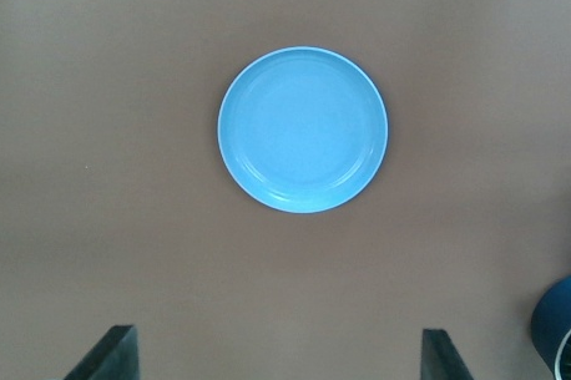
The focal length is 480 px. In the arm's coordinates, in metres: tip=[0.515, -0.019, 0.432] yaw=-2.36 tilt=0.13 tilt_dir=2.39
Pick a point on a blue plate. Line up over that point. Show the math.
Blue plate: pixel (303, 118)
Going straight down, the gripper lands at: (301, 127)
Gap right in the picture ≈ 0.003 m
Gap up in the picture ≈ 0.010 m
Picture right, in the arm's axes = (cos(yaw), sin(yaw)) = (cos(-2.36), sin(-2.36)) = (-0.710, -0.704)
Picture up, in the arm's axes = (-sin(yaw), cos(yaw)) = (0.704, -0.710)
Move = gap right × picture right + gap up × picture up = 0.003 × (-0.710, -0.704) + 0.010 × (0.704, -0.710) = (0.005, -0.009) m
Goal = tip + move = (0.515, -0.019) + (0.005, -0.009) = (0.520, -0.028) m
Distance to move = √(0.005² + (-0.009)²) = 0.010 m
Already lined up (within 0.02 m)? 0.010 < 0.02, so yes
